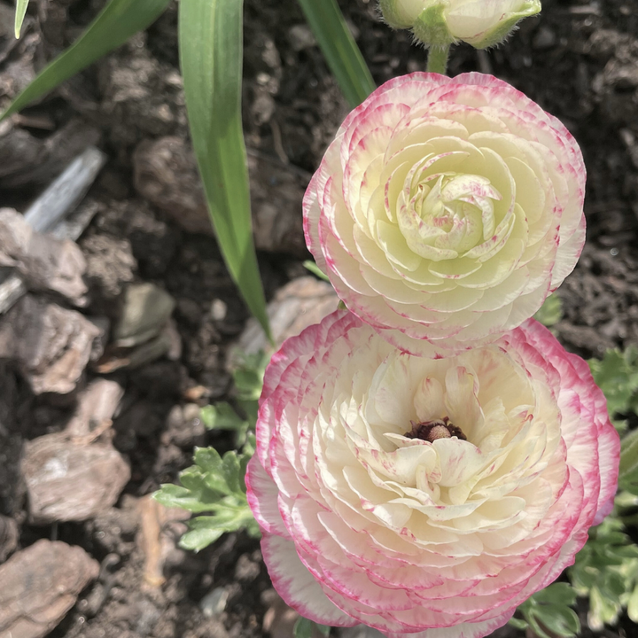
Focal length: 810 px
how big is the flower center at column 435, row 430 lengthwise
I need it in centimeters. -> I'd guess 1.6 centimeters.
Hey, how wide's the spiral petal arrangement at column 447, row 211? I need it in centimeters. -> Probably around 6.3 centimeters.
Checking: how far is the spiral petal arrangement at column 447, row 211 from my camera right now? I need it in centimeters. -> It's roughly 18.8 centimeters from the lens.
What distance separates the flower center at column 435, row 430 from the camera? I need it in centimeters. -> About 21.5 centimeters from the camera.
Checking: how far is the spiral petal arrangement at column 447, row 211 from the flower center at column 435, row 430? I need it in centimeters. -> I get 6.1 centimeters.
